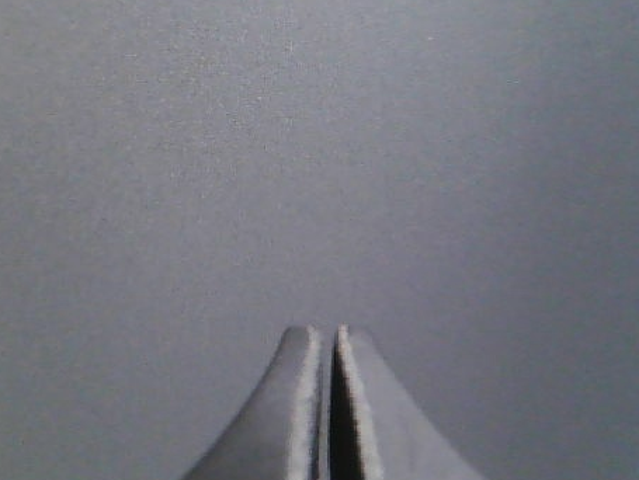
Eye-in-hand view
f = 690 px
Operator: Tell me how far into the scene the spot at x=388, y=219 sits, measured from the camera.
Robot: 42.4 centimeters
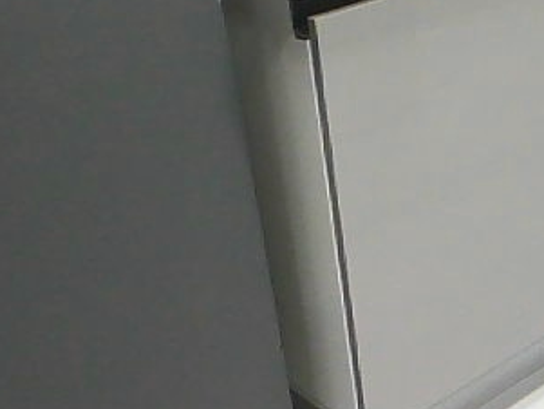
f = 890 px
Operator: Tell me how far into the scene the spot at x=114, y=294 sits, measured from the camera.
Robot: 87.0 centimeters
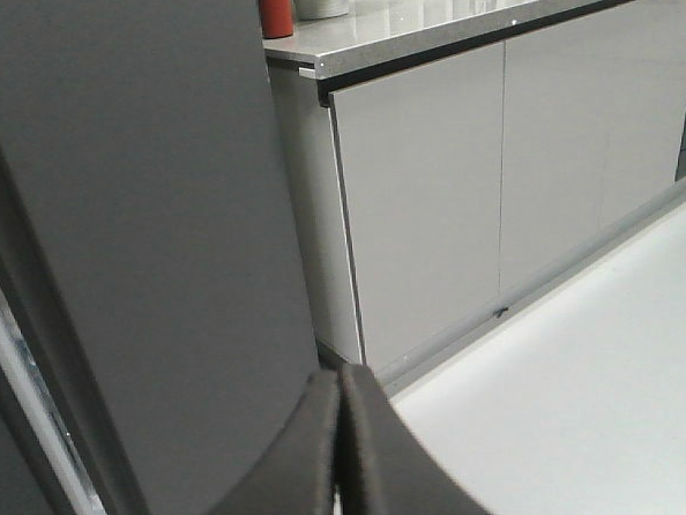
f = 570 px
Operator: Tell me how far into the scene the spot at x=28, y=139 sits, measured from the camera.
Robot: 63.0 centimeters
